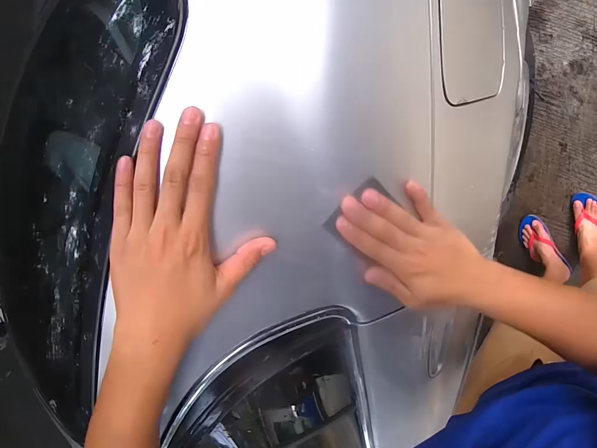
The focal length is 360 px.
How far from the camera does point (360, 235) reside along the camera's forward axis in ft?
1.116

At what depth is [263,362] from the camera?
1.255ft

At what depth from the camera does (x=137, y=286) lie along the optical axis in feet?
0.839

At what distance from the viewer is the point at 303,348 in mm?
416

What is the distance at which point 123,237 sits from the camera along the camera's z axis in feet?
0.865

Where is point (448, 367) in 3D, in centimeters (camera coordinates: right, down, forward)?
(35.7, 36.0, 77.6)

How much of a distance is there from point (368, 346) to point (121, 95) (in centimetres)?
41.3

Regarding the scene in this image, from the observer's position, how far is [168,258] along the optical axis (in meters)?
0.264

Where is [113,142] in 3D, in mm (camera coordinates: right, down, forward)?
(-166, -70, 280)

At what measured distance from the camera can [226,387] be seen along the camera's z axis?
373 mm

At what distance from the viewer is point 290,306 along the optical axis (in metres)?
0.372

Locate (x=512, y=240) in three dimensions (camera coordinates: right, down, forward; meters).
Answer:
(0.773, 0.061, 1.138)

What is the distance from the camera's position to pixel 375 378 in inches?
19.65
